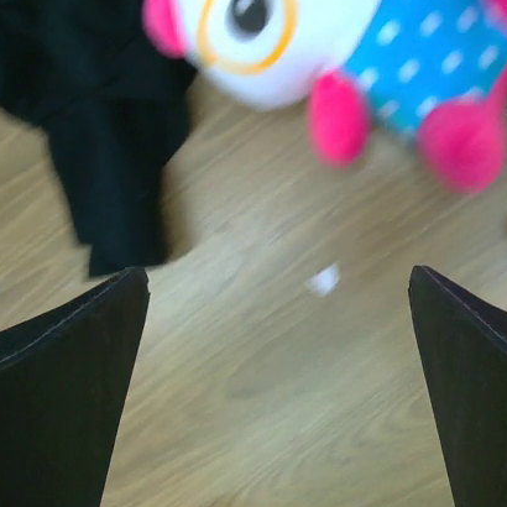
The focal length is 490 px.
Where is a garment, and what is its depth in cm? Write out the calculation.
Pixel: (437, 45)
Endpoints: (373, 18), (492, 84)
Span in pixels = sqrt((492 - 373)**2 + (84 - 18)**2) = 136 px
Actual span ~ 6.1 cm
Distance = focal length * actual span / span in pixels = 490 * 6.1 / 136 = 22.0 cm
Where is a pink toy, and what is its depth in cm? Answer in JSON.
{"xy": [288, 8], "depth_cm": 21.2}
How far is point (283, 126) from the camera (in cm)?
29.3
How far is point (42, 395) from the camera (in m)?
0.089
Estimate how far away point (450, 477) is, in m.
0.113
